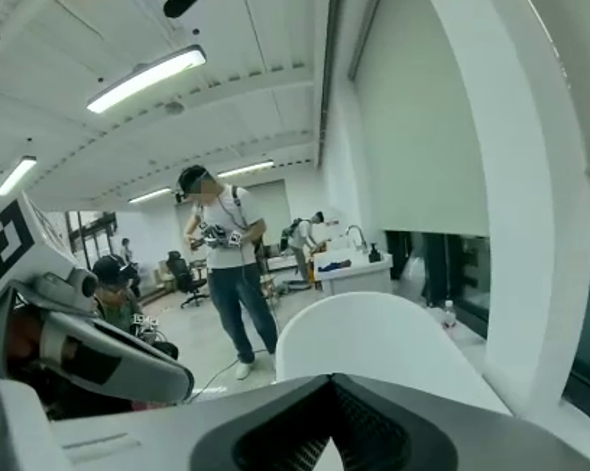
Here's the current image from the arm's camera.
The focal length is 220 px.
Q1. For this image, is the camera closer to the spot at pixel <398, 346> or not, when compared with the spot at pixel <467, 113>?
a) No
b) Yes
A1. a) No

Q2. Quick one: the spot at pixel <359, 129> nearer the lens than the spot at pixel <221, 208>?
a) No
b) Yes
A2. a) No

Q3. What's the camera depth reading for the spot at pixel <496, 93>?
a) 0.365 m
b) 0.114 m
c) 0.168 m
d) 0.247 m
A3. a) 0.365 m

